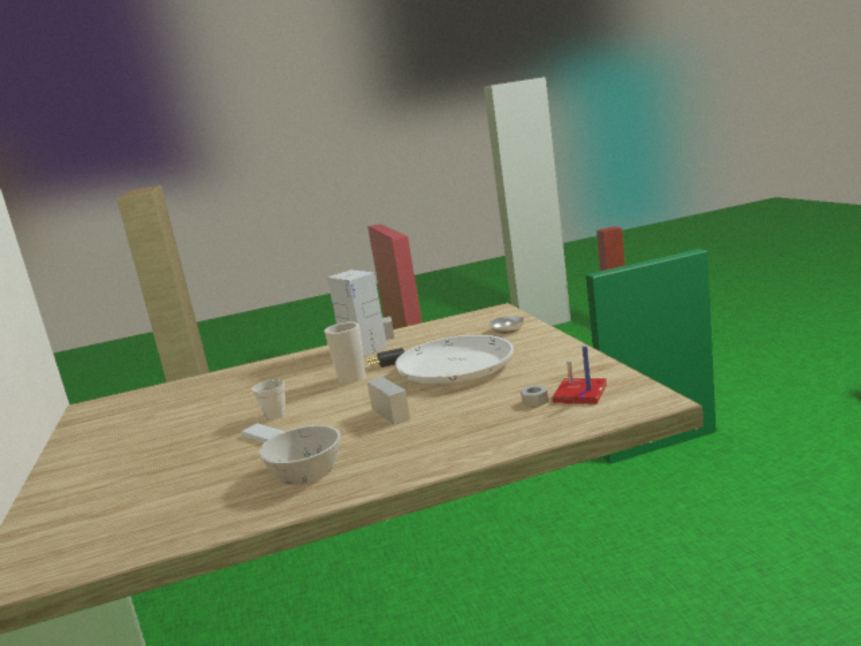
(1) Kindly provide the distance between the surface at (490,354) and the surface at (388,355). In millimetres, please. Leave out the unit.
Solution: 168
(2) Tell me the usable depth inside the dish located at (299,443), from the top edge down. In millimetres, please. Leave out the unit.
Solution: 35
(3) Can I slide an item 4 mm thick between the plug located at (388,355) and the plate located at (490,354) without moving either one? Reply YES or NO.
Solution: YES
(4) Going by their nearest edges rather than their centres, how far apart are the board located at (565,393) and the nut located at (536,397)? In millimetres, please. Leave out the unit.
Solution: 6
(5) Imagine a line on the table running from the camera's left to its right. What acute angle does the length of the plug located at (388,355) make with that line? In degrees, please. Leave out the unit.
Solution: 14
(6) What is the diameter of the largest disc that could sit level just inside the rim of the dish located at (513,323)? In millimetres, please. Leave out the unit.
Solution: 61
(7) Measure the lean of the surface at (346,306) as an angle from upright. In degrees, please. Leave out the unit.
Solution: 0
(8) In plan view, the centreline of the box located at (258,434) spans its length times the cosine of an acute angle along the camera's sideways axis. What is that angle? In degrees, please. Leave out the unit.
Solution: 41
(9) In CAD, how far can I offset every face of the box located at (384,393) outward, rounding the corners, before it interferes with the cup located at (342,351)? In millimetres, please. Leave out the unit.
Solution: 120
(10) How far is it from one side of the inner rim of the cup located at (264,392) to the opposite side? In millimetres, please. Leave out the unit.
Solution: 44
